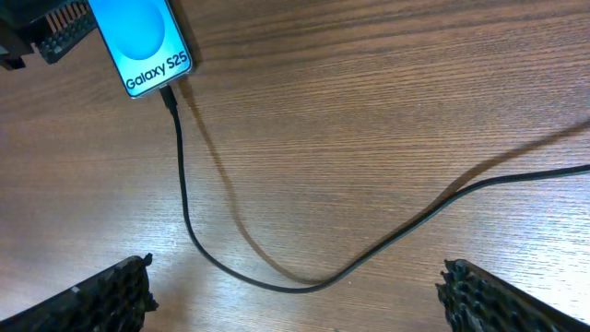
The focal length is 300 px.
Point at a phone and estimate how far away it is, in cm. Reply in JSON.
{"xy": [138, 26], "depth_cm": 24.5}
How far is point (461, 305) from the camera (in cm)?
8.3
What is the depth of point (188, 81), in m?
0.270
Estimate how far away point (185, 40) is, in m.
0.262
